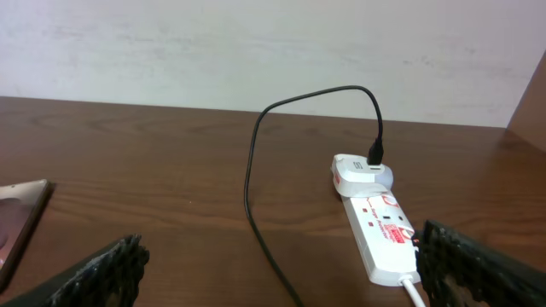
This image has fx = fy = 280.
Query: Where does the phone sit laterally compared with the fingertips?
Options: right by 298 mm | left by 298 mm
Result: left by 298 mm
Query: How far in front of the end effector tip, along its axis, is the phone?
Options: 369 mm | 204 mm
Result: 204 mm
